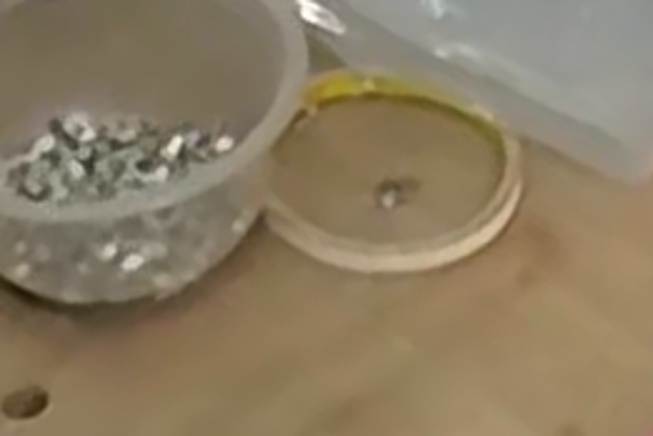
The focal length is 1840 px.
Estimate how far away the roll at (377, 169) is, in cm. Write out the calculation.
Opposite edges: (267, 169), (523, 169)
Real size ≈ 8.0 cm
Size in the image = 523 - 267 = 256 px
Depth = focal length * real size / size in the image = 1840 * 8.0 / 256 = 57.5 cm
